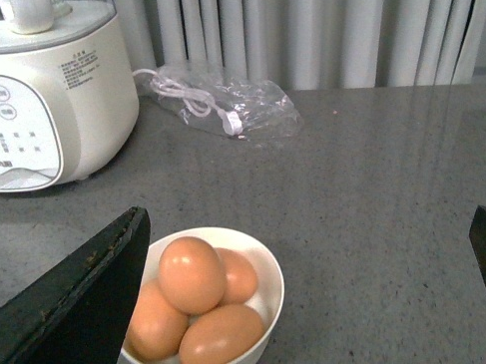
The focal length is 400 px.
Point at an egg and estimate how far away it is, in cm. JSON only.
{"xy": [192, 278], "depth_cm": 24.9}
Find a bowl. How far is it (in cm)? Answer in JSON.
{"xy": [266, 301], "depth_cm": 28.8}
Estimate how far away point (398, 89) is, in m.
0.68
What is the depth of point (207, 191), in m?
0.44
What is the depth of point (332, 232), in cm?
38.3
